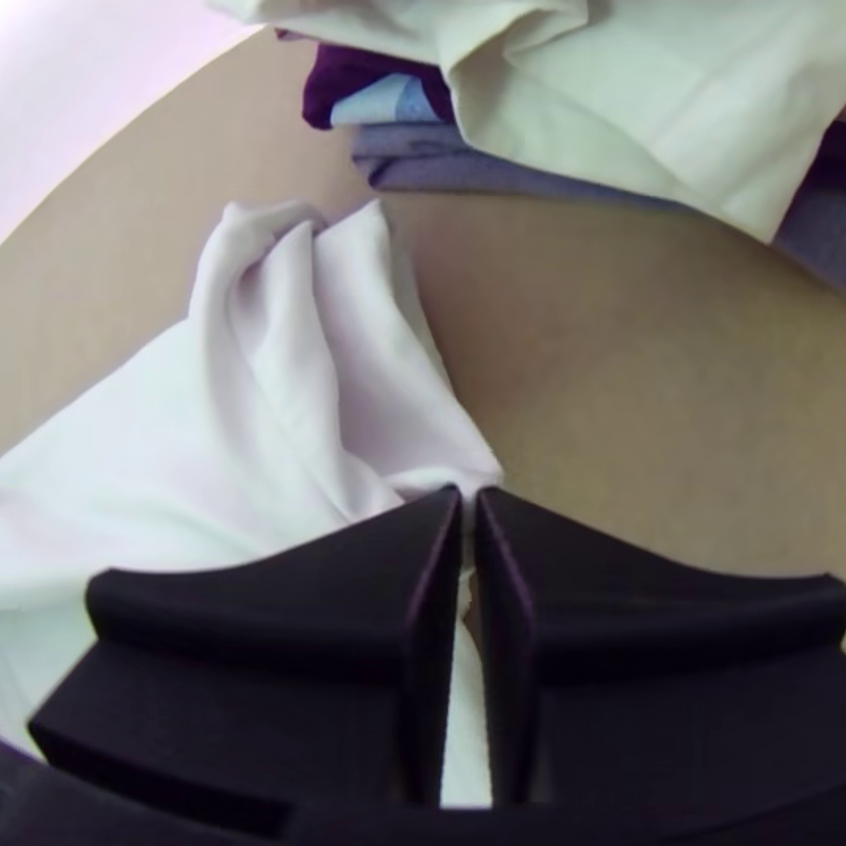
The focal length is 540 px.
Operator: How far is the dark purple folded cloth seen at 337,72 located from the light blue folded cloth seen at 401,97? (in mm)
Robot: 33
